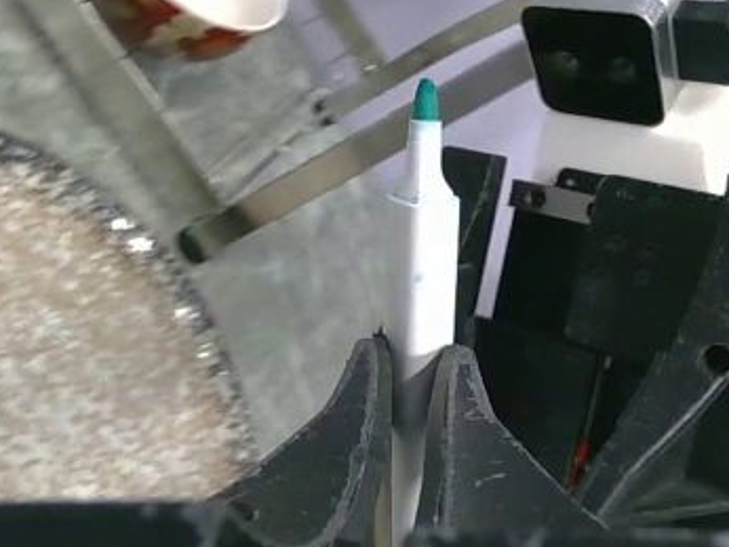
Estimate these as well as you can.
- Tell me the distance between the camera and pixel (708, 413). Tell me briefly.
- 202mm.
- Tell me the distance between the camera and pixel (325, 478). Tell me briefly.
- 87mm.
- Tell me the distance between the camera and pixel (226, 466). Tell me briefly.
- 443mm.
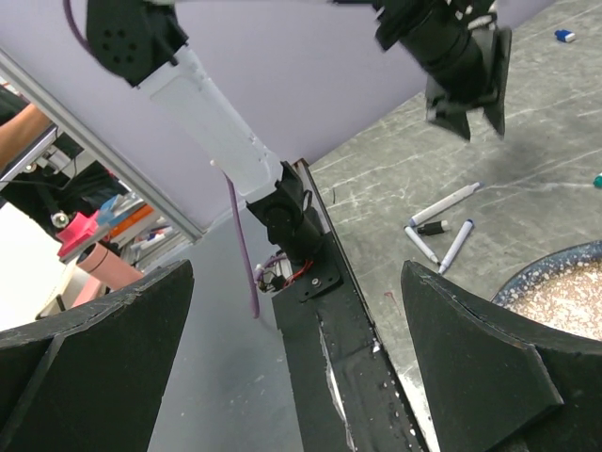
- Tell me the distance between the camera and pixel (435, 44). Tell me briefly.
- 354mm.
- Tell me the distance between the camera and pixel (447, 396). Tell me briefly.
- 100mm.
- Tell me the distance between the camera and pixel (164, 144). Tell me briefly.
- 741mm.
